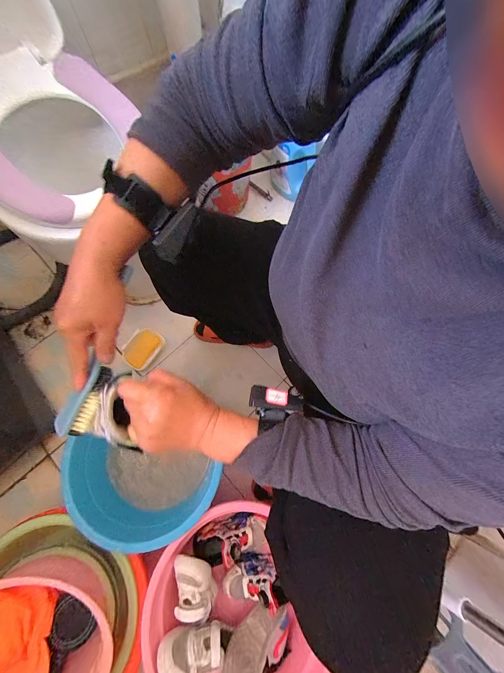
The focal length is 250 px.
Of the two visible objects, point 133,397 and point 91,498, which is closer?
point 133,397

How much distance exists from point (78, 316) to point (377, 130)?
29.3 cm

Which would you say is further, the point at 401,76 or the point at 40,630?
the point at 40,630

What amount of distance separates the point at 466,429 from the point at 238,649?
66.2 cm

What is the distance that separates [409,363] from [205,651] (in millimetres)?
689

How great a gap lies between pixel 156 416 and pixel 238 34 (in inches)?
13.48

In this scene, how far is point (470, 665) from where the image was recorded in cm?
32.3

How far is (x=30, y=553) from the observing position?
51.0 cm

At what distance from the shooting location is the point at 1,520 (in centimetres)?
59.4

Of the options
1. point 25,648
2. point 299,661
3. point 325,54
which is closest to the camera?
point 325,54

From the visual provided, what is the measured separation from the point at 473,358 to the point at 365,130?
0.156 metres

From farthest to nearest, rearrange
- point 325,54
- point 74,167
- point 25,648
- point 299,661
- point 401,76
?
point 74,167 > point 299,661 > point 25,648 > point 325,54 > point 401,76

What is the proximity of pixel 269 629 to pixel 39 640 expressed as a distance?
424mm

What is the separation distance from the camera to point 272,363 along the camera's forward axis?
76.5 centimetres

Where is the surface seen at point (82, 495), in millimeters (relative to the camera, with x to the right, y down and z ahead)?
(-365, 341, 535)

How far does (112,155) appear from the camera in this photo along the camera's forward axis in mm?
630

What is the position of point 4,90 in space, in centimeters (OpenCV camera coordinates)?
(-46.1, -45.9, 46.5)

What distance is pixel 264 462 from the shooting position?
27.2cm

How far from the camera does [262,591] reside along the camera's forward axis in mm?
528

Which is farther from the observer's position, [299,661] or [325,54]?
[299,661]

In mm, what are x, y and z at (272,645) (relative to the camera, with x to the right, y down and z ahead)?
(42, 624, 503)

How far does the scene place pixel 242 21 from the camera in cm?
19.0

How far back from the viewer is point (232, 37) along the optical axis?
201mm
